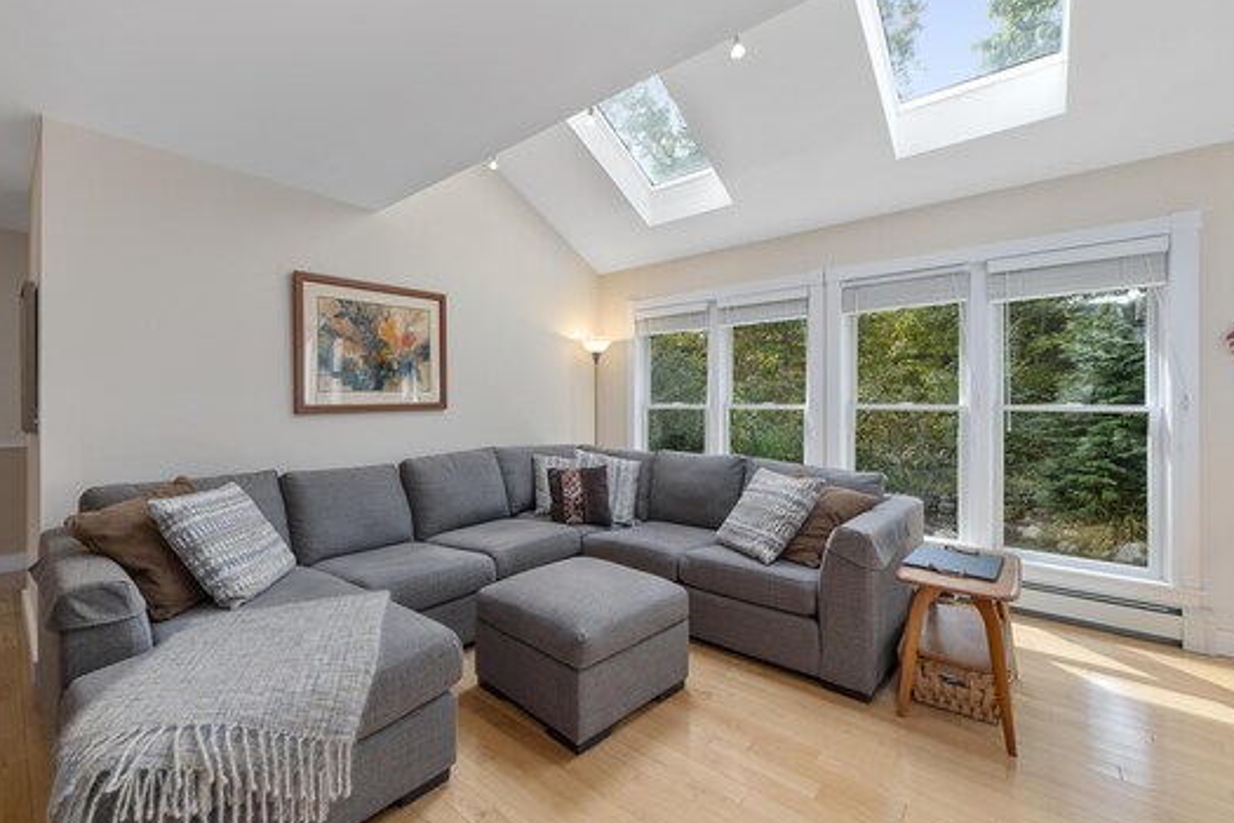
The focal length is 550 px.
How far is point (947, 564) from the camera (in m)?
2.230
